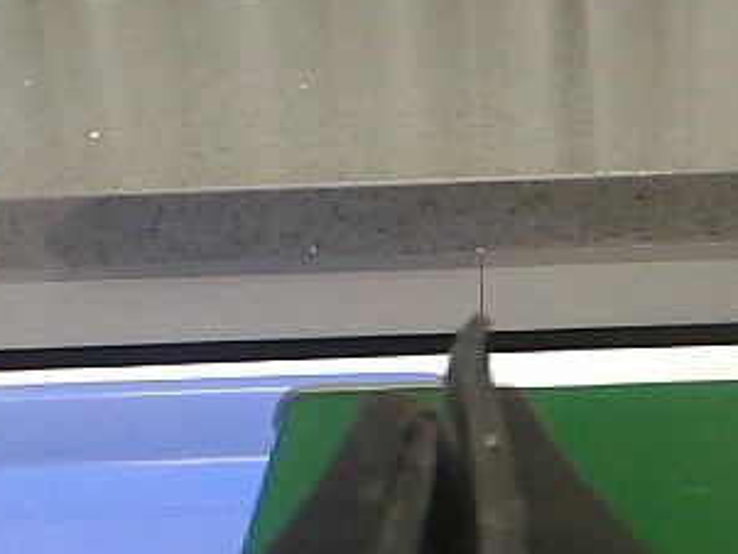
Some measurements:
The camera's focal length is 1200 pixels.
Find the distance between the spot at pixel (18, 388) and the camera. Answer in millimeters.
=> I'd estimate 562mm.
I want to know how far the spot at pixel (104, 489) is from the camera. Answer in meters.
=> Depth: 0.536m.
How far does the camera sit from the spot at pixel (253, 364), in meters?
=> 0.644m or so.
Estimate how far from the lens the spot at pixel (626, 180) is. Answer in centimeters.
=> Close to 58.9cm.
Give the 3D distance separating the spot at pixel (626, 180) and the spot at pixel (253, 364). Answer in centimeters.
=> Straight line: 21.7cm.
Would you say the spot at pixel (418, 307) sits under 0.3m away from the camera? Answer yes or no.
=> no
